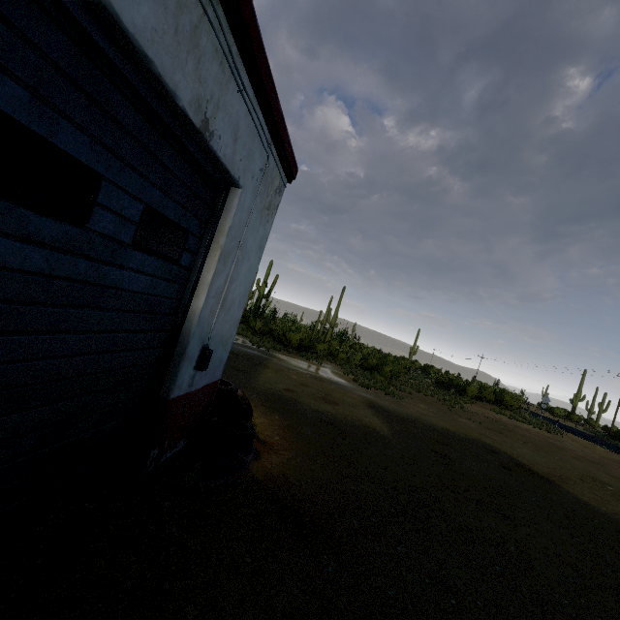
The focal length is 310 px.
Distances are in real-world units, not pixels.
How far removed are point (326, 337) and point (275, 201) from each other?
44.8m

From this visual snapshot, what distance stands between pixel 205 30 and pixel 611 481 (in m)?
18.7

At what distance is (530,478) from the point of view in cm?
931

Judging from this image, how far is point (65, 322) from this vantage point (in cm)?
197

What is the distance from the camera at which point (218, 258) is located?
335 centimetres

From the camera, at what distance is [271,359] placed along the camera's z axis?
1622cm

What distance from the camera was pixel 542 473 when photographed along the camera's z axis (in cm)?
1040

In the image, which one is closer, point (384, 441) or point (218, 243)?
point (218, 243)

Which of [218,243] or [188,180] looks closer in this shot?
[188,180]

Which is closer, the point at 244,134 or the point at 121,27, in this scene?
the point at 121,27

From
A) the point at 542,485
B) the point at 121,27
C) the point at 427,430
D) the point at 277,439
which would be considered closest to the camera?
the point at 121,27

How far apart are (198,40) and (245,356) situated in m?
13.3

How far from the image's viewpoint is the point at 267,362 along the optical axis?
14.8 metres

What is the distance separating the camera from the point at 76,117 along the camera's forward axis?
1.64m

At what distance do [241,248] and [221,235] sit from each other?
1.80ft

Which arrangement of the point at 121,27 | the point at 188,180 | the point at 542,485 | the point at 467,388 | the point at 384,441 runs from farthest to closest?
the point at 467,388 > the point at 542,485 > the point at 384,441 > the point at 188,180 > the point at 121,27

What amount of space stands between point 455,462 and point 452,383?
88.9 feet

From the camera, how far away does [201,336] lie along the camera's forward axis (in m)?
3.55

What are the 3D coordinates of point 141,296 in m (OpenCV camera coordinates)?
(-1.41, -0.11, 2.60)

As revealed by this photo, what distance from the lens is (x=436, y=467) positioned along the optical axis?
740 cm

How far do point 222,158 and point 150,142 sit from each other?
0.73 meters

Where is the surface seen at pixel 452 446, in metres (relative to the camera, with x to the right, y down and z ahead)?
(4.68, 4.46, 10.16)

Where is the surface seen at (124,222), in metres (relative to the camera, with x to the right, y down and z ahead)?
(-1.30, -0.61, 2.17)
